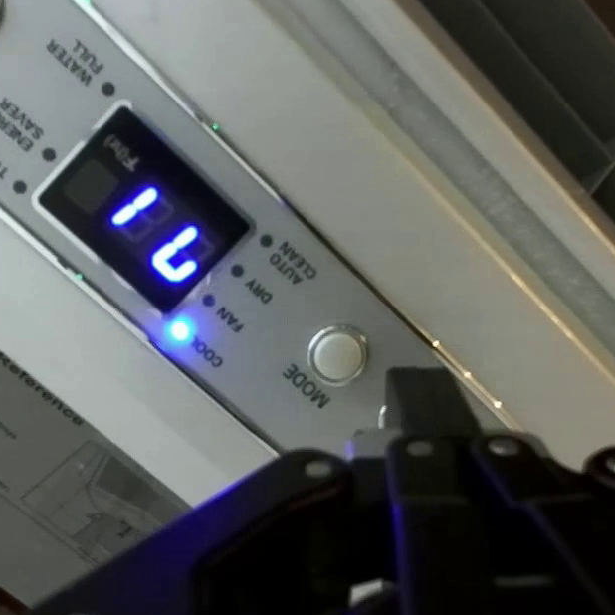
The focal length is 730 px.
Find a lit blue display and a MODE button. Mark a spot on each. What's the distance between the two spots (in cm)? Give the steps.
Lit blue display: pixel (141, 205), depth ≈ 16.8 cm
MODE button: pixel (338, 356), depth ≈ 17.9 cm
Gap in the image plane ≈ 5.8 cm
Depth gap = 17.9 - 16.8 = 1.1 cm
Total distance = sqrt(gap in the image plane^2 + depth gap^2) = sqrt(5.8^2 + 1.1^2) = 5.9 cm
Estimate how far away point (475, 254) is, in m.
0.179
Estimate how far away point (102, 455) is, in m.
0.214
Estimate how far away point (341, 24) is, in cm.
17.3
